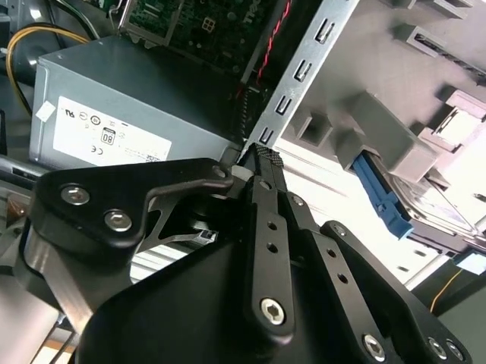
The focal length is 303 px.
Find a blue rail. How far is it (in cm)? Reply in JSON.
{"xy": [380, 194], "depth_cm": 27.9}
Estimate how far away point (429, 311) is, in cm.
8.8
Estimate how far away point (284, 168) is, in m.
0.399
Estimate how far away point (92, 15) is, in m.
0.299
